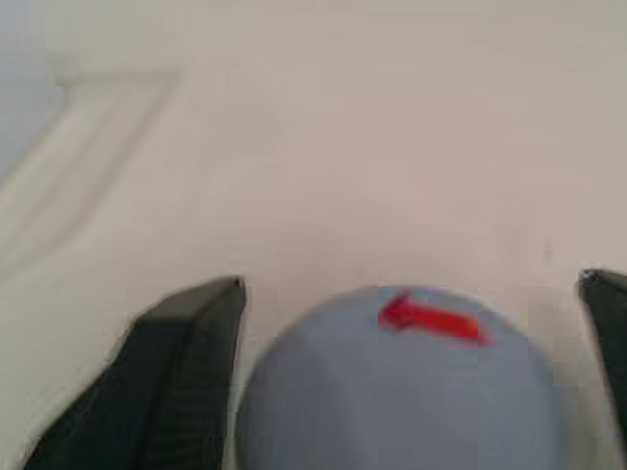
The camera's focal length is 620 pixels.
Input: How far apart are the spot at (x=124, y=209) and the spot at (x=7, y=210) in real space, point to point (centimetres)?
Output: 3.5
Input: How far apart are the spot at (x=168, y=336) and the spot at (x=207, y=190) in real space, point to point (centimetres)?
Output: 10.3
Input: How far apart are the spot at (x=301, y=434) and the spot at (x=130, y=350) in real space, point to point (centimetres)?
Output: 2.8
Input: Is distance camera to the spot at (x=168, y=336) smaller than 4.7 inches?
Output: yep
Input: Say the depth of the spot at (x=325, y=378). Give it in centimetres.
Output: 9.2
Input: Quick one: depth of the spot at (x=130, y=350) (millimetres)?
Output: 73
